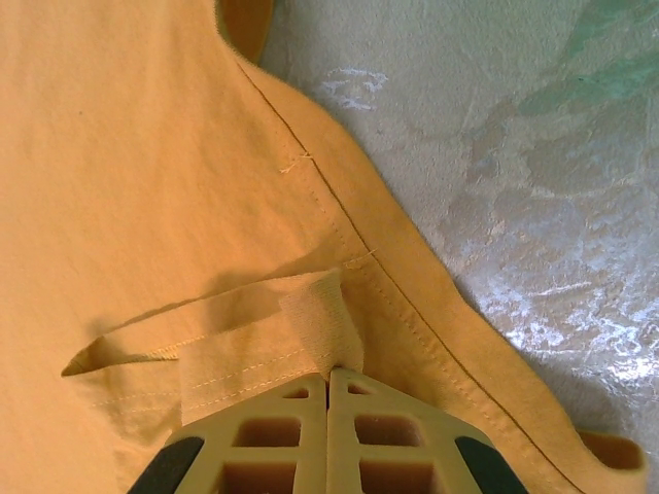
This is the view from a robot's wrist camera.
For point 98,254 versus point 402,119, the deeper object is point 98,254.
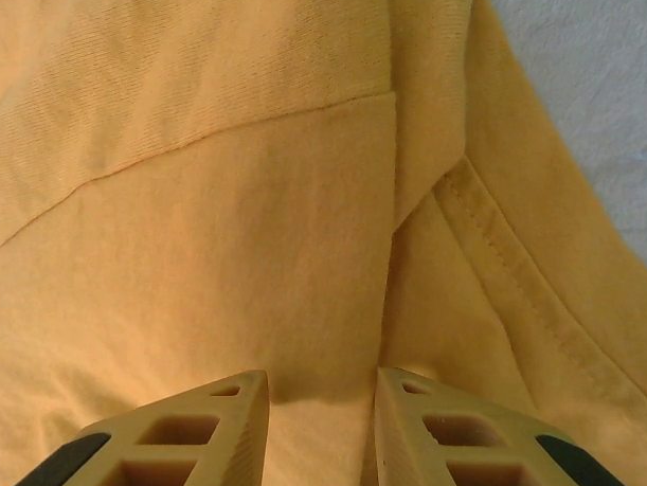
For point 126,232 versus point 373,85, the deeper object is point 126,232.
